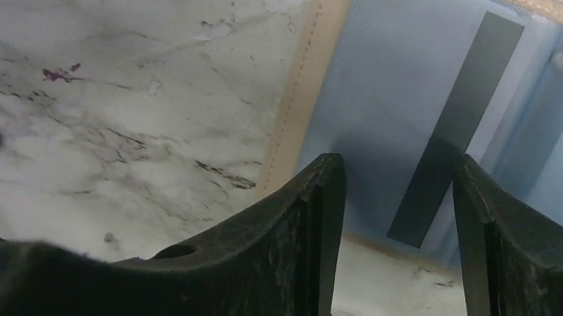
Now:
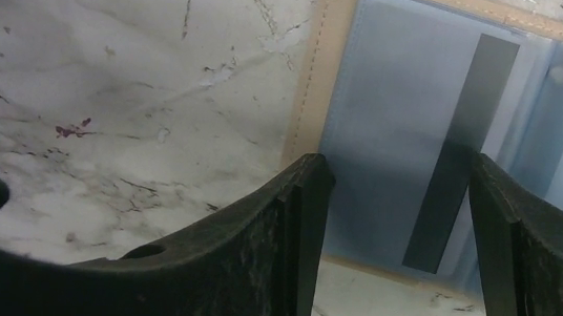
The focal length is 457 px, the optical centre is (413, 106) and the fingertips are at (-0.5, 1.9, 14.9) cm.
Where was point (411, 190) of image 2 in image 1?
[402, 166]
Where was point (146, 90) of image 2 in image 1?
[140, 40]
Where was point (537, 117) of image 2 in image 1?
[535, 102]
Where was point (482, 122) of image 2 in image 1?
[479, 102]
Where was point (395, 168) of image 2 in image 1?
[387, 142]
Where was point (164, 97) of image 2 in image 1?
[158, 48]
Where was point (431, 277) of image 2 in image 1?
[415, 251]
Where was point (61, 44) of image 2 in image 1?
out of view
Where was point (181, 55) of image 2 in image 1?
[178, 6]
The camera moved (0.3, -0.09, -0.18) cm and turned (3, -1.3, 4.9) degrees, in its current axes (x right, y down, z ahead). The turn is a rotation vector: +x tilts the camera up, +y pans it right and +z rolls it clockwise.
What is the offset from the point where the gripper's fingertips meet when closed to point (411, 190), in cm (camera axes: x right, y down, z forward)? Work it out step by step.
In image 1: (402, 166)
Lens distortion: small
With the camera's turn undone = (402, 166) rotated by (-3, 1.3, -4.9) degrees = (419, 191)
Parallax in x = 419 − 411 = 8 px, too small to triangulate
Depth ≈ 15.9 cm
Right of the camera = (x − centre x) × depth ÷ focal length = (411 − 413) × 15.9 ÷ 457 = -0.1 cm
Down from the camera = (y − centre y) × depth ÷ focal length = (190 − 106) × 15.9 ÷ 457 = 2.9 cm
Offset = (right, down, depth) − fingertips = (-0.1, 2.9, 15.9) − (-0.5, 1.9, 14.9) = (0.4, 1.0, 1.0) cm
Between the fingers? maybe
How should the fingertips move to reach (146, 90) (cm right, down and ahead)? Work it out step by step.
In image 1: (140, 40)
Lens distortion: small
With the camera's turn undone = (140, 40) rotated by (-3, 1.3, -4.9) degrees = (152, 88)
Parallax in x = 152 − 146 = 6 px, too small to triangulate
Depth ≈ 15.7 cm
Right of the camera = (x − centre x) × depth ÷ focal length = (146 − 413) × 15.7 ÷ 457 = -9.2 cm
Down from the camera = (y − centre y) × depth ÷ focal length = (90 − 106) × 15.7 ÷ 457 = -0.5 cm
Offset = (right, down, depth) − fingertips = (-9.2, -0.5, 15.7) − (-0.5, 1.9, 14.9) = (-8.7, -2.4, 0.8) cm
Between the fingers? no
